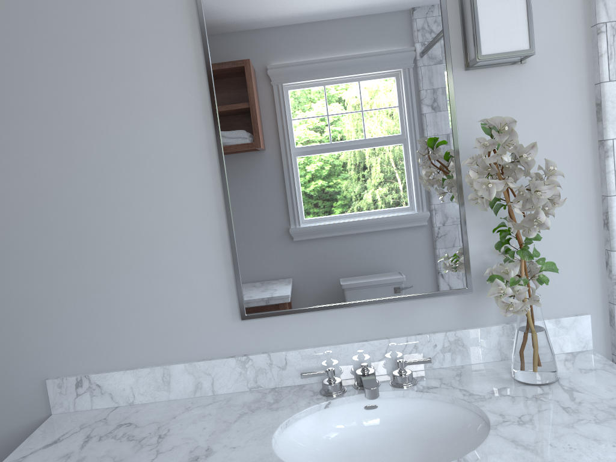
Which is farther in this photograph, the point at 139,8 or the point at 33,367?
the point at 33,367

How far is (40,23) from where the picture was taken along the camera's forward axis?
5.00 feet

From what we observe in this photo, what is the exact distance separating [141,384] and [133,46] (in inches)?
39.4

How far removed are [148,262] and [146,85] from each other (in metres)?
0.52

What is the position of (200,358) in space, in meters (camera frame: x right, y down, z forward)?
(-0.33, 0.39, 1.63)

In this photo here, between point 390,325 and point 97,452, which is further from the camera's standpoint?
point 390,325

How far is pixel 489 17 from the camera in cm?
144

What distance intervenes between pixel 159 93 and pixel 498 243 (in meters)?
1.04

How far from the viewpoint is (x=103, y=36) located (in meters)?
1.53

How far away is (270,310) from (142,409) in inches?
18.9

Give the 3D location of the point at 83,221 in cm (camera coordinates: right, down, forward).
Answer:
(-67, -3, 159)

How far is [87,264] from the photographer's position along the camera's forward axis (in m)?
1.60

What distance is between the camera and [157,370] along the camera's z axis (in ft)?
5.29

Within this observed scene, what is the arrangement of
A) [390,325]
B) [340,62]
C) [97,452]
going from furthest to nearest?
[390,325] → [340,62] → [97,452]

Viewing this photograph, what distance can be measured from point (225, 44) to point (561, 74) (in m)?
0.97

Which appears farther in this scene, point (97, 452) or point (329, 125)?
point (329, 125)

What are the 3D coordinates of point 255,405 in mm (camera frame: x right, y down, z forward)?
(-150, 495, 1517)

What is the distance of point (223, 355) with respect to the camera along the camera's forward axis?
1.63m

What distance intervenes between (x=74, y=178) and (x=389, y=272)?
3.18ft

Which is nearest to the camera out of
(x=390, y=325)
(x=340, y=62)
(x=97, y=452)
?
(x=97, y=452)

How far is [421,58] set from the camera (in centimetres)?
151

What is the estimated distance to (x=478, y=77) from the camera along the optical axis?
154 centimetres

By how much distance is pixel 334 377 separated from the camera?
154 cm
